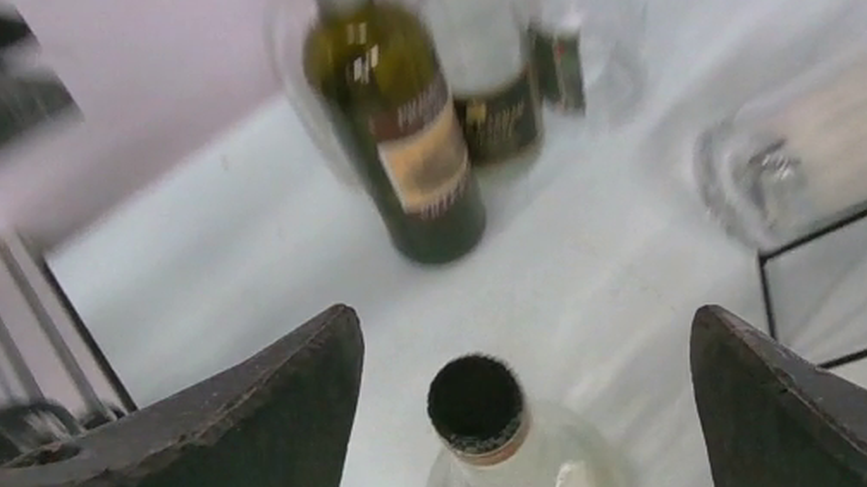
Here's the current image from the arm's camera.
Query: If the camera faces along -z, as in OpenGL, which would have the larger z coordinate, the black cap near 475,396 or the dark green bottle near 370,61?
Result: the black cap
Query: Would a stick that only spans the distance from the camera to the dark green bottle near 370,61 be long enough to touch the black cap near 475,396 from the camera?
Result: yes
